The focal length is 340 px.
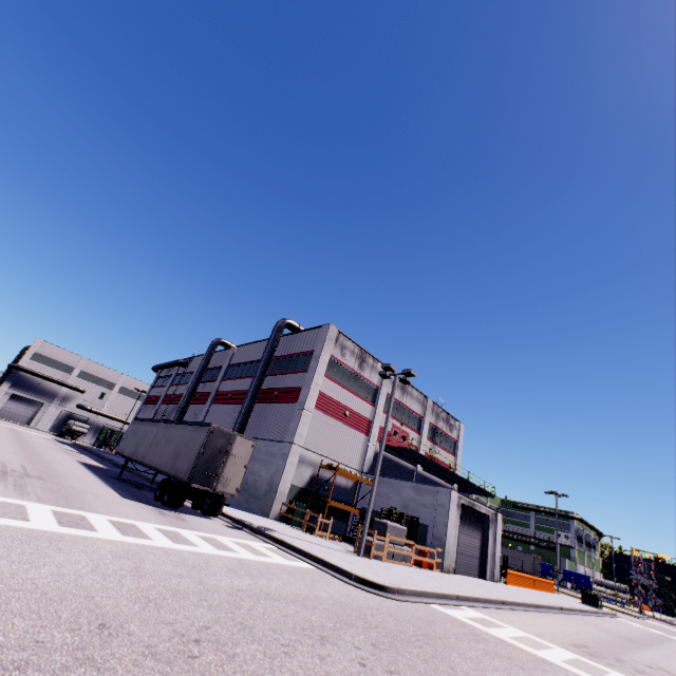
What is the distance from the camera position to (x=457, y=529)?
2319 centimetres

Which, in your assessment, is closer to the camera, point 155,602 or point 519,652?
point 155,602

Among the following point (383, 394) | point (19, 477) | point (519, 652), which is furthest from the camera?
point (383, 394)

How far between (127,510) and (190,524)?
2348 mm

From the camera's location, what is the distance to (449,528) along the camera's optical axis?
22.1 metres

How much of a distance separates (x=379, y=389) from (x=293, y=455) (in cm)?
1126

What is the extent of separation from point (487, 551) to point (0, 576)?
29.5 meters

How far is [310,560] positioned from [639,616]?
5459 cm

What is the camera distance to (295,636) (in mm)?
5641

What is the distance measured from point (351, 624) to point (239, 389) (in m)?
28.7

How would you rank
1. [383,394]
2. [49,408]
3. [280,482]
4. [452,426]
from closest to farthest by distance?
[280,482] < [383,394] < [452,426] < [49,408]

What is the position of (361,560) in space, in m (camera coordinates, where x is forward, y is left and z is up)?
(15.38, -1.08, -10.12)

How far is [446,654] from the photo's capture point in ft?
23.0

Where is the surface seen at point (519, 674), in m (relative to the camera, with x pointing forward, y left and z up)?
(7.14, -3.83, -7.11)

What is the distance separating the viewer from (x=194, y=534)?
11359 millimetres

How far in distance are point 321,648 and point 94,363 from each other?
8278cm

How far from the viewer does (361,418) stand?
29.7 meters

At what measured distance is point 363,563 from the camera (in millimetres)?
14562

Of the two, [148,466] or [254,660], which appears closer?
[254,660]

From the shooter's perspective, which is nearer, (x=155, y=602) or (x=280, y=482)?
(x=155, y=602)

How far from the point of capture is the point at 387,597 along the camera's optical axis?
10.6 meters

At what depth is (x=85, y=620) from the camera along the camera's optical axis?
421 cm

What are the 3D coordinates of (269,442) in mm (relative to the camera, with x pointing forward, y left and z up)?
(26094, 5260, -8032)
